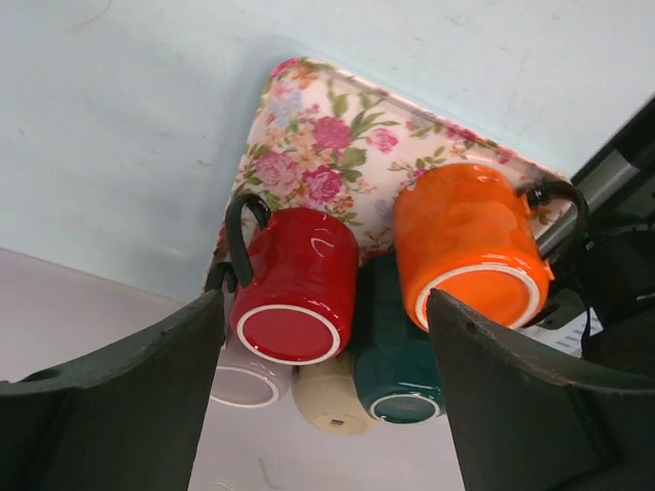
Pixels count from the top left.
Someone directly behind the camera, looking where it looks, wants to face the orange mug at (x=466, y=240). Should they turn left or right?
right
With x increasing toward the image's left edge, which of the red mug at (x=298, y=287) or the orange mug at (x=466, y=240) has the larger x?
the red mug
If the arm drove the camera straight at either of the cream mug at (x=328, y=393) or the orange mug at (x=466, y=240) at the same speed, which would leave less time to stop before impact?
the orange mug
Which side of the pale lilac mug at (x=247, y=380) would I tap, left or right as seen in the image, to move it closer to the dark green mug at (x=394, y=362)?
left
